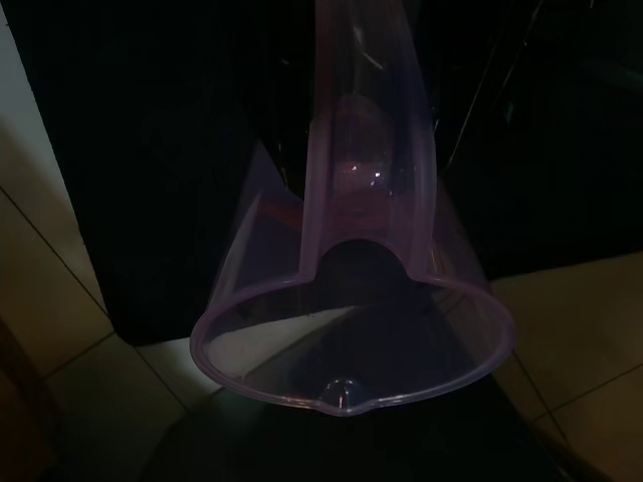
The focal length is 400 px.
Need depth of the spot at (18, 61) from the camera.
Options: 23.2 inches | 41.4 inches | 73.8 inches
23.2 inches
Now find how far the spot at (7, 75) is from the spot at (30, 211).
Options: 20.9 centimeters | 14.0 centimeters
20.9 centimeters
